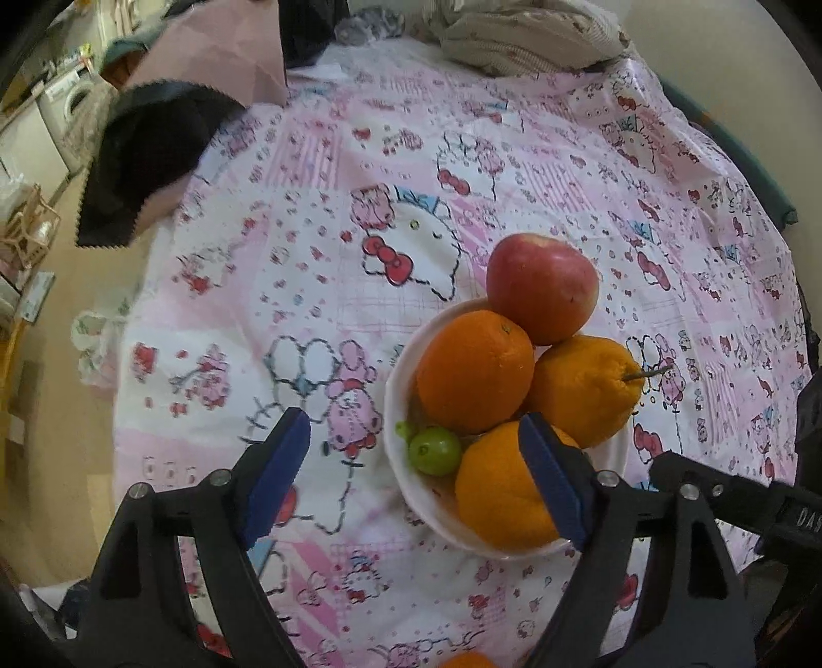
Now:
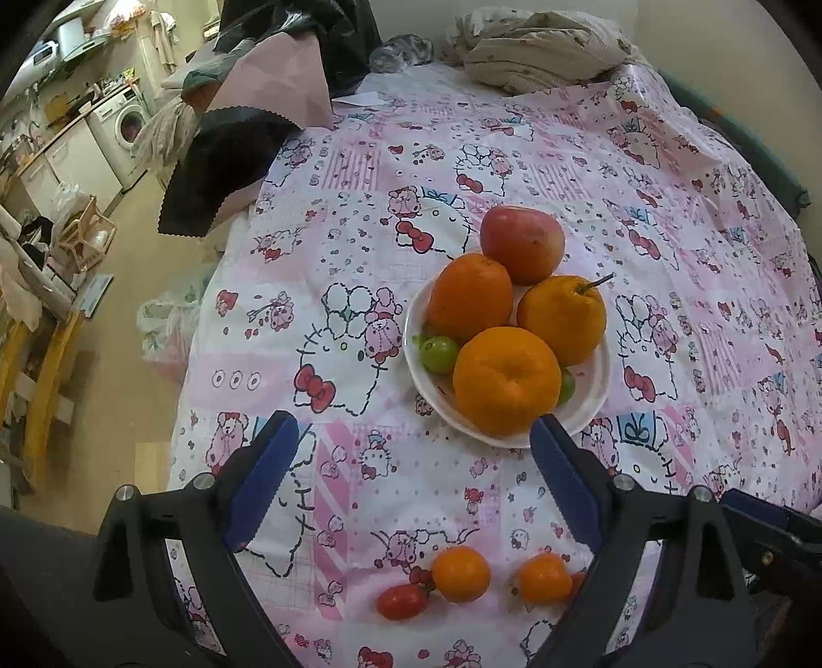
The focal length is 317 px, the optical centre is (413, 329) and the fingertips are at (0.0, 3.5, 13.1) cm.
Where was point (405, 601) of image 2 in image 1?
out of view
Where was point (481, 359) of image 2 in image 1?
[503, 483]
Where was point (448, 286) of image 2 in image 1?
[450, 362]
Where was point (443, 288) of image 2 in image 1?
[442, 363]
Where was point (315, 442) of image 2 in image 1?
[284, 567]
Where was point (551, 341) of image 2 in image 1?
[578, 433]
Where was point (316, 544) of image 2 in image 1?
[310, 663]
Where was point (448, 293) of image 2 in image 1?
[450, 372]
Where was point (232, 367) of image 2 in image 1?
[163, 456]
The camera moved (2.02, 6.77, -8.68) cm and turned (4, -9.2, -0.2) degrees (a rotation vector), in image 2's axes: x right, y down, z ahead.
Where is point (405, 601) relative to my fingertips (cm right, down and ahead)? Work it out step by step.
In image 1: out of view, so can't triangulate
Depth by eye ≈ 15.5 cm
Right of the camera ≈ -0.5 cm
Down from the camera ≈ 18.5 cm
From the fingertips = (right, down, depth) - fingertips = (-0.5, 18.5, 15.5) - (0.0, 3.5, 13.1) = (-0.5, 15.0, 2.4) cm
Between the fingers? no
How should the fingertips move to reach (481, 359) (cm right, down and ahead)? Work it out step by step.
In image 1: (503, 483)
Lens distortion: too large to triangulate
Depth by eye ≈ 21.4 cm
Right of the camera = (x - centre x) × depth / focal length = (481 - 413) × 21.4 / 317 = 4.6 cm
Down from the camera = (y - centre y) × depth / focal length = (359 - 329) × 21.4 / 317 = 2.0 cm
From the fingertips = (right, down, depth) - fingertips = (4.6, 2.0, 21.4) - (0.0, 3.5, 13.1) = (4.6, -1.5, 8.3) cm
Between the fingers? no
